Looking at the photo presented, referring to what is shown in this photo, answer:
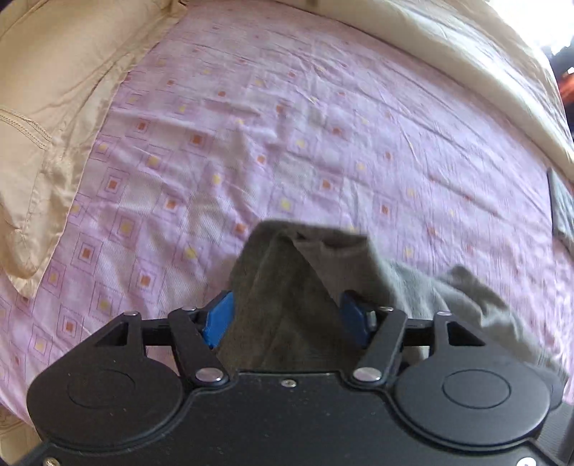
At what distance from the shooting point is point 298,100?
344 millimetres

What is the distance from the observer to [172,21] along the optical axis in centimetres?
34.9

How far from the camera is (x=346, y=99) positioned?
1.214ft

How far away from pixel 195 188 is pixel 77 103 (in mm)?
228

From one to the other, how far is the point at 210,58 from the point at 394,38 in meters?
0.42

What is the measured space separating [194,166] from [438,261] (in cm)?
33.7

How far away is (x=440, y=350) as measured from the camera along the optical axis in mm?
62

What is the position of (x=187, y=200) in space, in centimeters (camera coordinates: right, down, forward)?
(-11.1, -3.6, 27.2)

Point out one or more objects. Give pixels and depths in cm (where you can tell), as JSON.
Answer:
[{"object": "cream pillow", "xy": [43, 118]}, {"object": "pants", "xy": [287, 305], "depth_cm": 24.8}]

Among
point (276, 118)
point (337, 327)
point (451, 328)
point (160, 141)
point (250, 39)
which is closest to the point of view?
point (451, 328)

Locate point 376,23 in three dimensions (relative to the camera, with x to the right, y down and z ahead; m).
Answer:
(0.192, -0.465, 0.431)

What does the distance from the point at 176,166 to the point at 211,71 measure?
17.3cm

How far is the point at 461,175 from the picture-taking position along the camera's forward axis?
390 mm

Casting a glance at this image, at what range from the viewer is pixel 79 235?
232mm

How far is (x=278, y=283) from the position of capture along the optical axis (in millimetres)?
253

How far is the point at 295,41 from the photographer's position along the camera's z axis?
0.39m

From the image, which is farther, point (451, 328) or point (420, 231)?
point (420, 231)

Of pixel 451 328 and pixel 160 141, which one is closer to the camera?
pixel 451 328
